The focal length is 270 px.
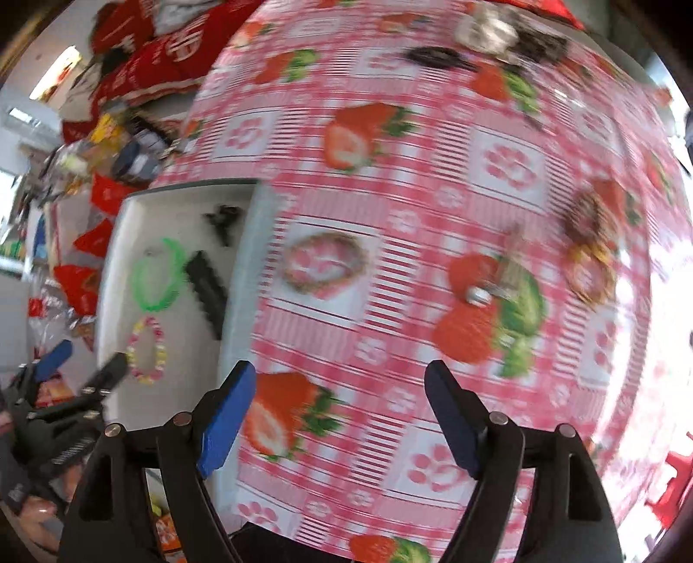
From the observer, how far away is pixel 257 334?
0.200 meters

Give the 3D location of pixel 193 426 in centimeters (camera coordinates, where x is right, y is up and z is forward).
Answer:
(-4.5, -4.1, 6.7)

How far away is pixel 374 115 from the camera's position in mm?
198

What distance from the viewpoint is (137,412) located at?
8.74 inches

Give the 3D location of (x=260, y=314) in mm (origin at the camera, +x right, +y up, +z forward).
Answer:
(-61, -15, 200)

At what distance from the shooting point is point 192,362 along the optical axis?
0.205 m

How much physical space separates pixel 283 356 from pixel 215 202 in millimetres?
151

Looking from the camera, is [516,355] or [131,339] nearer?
[516,355]

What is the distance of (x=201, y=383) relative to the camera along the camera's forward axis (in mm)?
201

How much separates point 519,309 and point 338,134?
0.667ft

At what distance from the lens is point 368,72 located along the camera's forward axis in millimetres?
206

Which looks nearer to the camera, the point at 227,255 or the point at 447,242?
the point at 447,242

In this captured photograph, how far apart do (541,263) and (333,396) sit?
18.3 centimetres

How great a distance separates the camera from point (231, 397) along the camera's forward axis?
0.086m

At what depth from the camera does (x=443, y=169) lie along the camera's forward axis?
180 mm

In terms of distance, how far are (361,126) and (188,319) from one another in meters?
0.229

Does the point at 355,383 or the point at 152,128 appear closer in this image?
the point at 355,383

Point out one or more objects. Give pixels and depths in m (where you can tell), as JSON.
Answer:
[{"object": "tray", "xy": [113, 277], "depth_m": 0.229}, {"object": "braided tan bracelet", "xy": [326, 269]}]
